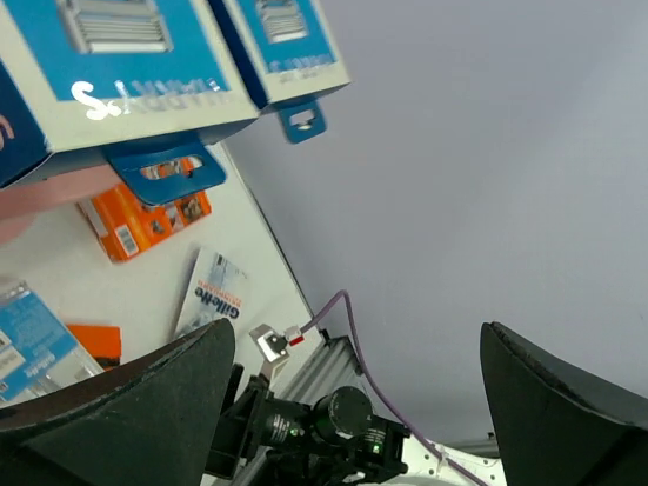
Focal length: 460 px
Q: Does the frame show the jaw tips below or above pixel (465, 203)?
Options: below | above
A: below
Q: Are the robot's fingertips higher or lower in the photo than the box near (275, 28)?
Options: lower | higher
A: lower
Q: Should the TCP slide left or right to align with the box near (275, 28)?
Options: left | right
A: left
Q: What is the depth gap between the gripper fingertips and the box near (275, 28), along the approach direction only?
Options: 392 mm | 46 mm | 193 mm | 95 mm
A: 193 mm
